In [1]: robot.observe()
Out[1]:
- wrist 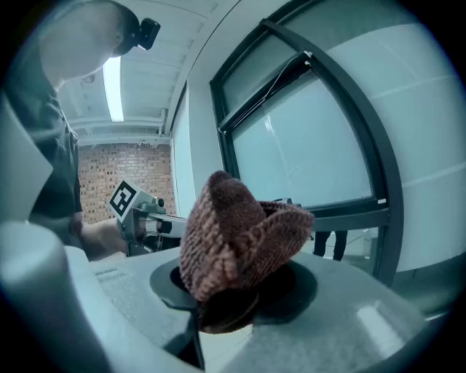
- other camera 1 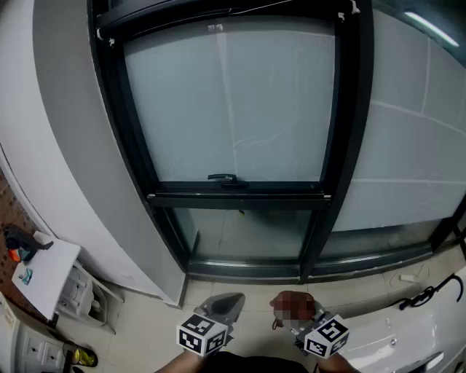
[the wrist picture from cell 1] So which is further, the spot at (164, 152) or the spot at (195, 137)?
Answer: spot at (164, 152)
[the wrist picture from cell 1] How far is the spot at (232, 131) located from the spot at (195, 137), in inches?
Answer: 13.5
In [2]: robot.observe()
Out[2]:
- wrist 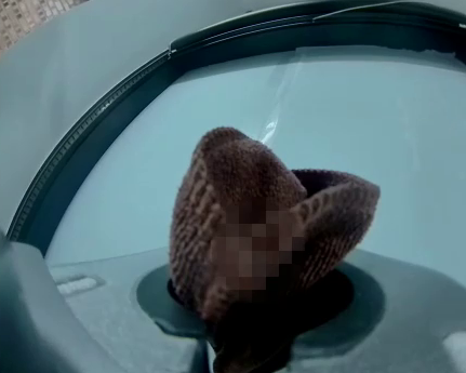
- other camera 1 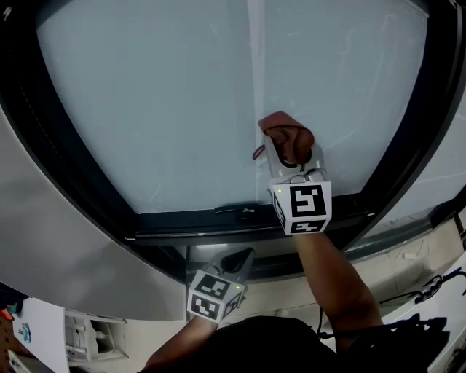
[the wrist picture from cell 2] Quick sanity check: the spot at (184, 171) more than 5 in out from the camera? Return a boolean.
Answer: True
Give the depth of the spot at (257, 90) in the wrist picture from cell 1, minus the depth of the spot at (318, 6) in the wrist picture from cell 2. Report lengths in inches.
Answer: 15.6
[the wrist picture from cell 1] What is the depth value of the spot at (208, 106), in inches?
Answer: 39.7
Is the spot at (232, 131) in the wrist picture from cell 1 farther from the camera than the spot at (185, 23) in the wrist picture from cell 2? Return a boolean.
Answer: True
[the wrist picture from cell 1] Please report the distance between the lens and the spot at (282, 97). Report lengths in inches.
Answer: 22.0
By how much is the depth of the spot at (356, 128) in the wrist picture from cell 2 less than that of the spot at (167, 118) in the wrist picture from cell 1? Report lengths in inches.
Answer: 59.9
